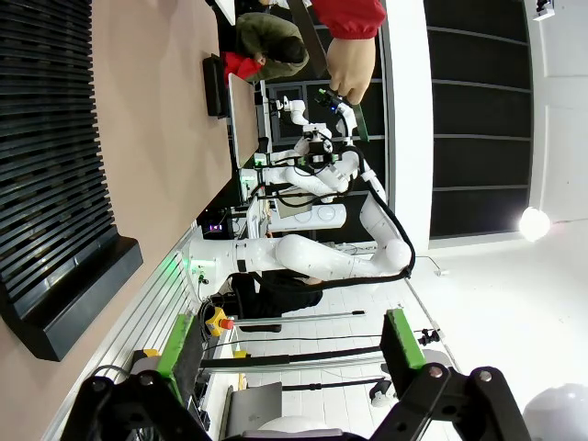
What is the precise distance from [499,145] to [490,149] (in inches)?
8.28

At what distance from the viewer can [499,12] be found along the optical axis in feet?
13.126

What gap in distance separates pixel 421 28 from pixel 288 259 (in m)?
4.650

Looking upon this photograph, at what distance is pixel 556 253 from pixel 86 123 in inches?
257.87

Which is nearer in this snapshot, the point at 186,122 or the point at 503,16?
the point at 186,122

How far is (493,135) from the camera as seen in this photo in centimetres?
485.5

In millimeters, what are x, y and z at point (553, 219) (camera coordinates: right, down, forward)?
(4606, -113, 4630)

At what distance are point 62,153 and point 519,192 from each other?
6711 mm

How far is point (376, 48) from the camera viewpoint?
448.3cm

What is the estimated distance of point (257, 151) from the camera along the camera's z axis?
3.460m

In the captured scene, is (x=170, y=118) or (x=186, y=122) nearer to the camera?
(x=170, y=118)

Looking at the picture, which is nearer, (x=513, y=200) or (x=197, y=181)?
(x=197, y=181)

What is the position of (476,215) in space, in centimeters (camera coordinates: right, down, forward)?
(331.4, -18.2, 542.1)

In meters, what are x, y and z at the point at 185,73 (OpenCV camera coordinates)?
(-0.242, -0.338, 0.664)

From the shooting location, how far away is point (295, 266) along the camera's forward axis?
100.3 centimetres

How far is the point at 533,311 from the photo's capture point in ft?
11.579

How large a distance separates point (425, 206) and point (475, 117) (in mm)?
1757

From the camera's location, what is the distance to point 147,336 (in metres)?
0.697

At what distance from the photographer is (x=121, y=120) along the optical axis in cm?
39.4

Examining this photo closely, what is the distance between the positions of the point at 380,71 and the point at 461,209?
276.0cm

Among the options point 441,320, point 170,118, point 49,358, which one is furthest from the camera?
point 441,320

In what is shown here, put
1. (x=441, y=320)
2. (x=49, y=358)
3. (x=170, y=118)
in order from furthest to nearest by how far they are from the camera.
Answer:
(x=441, y=320) > (x=170, y=118) > (x=49, y=358)

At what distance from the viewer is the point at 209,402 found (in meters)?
0.958
